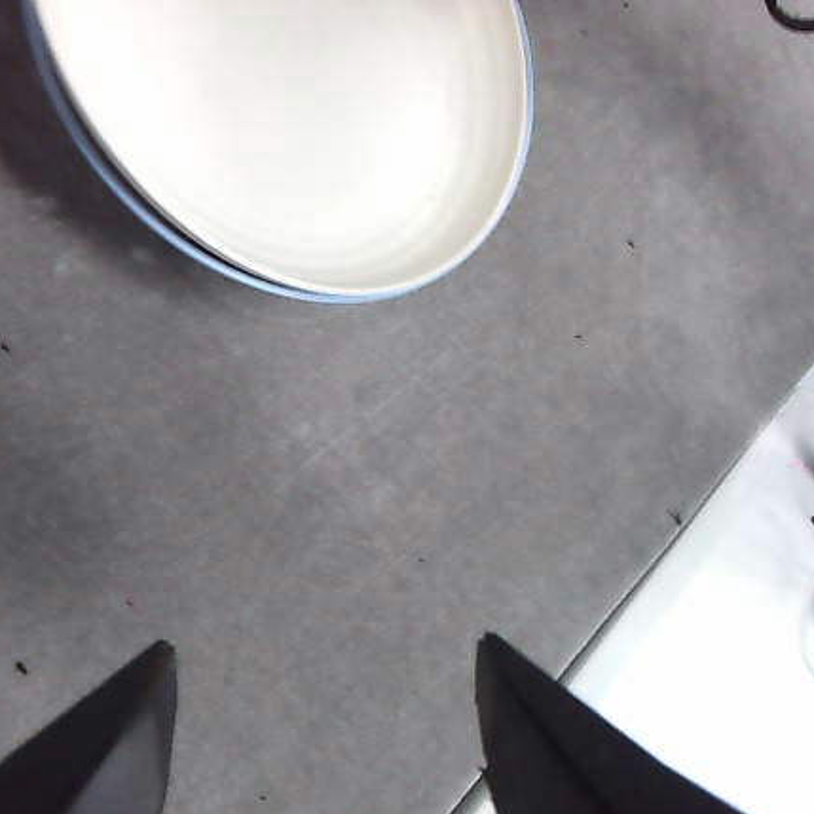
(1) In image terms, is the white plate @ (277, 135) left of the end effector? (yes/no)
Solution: Yes.
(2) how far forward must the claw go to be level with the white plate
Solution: The white plate: 29.1 cm.
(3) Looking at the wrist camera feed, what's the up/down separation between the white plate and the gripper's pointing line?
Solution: 7.0 cm up relative to the gripper axis.
